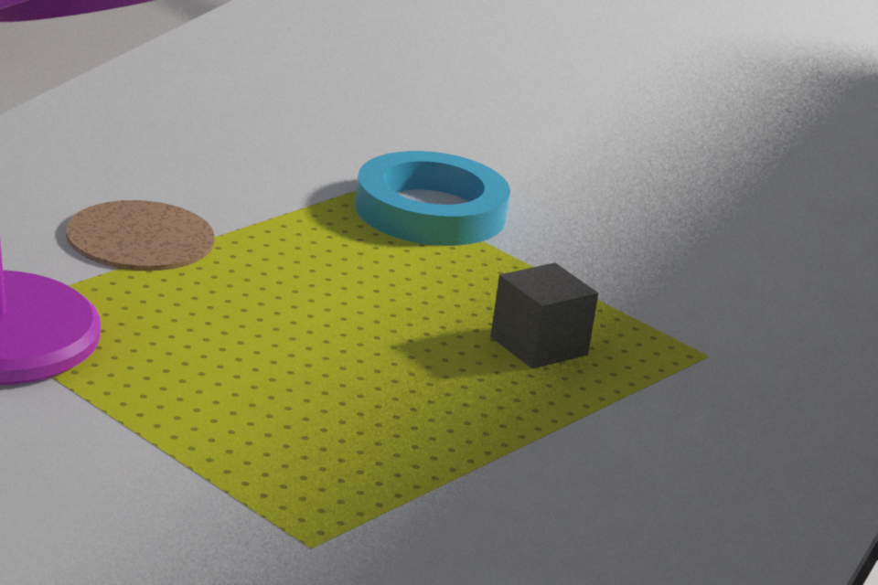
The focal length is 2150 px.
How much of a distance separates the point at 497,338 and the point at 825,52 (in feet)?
2.36

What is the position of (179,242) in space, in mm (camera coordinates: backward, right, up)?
(-1510, -182, 35)

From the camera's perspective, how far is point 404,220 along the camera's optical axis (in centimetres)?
155.8

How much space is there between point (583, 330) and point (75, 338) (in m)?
0.33

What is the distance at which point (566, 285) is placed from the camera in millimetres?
1423

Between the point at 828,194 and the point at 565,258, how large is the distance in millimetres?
278

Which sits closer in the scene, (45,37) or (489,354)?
(489,354)

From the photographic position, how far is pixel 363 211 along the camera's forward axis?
1584 millimetres

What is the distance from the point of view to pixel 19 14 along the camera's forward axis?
1192 mm

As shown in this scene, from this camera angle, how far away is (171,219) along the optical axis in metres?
1.54

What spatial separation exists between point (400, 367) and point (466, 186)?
0.28 metres

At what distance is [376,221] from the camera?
5.160 ft

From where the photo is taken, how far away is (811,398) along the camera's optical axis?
1.42 meters

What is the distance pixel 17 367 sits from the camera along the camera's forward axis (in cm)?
131.3

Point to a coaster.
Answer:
(140, 235)

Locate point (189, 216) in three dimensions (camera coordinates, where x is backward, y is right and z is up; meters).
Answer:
(-1.549, -0.180, 0.055)

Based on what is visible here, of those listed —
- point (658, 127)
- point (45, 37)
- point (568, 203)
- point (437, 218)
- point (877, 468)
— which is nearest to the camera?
point (877, 468)

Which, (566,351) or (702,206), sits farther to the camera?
(702,206)
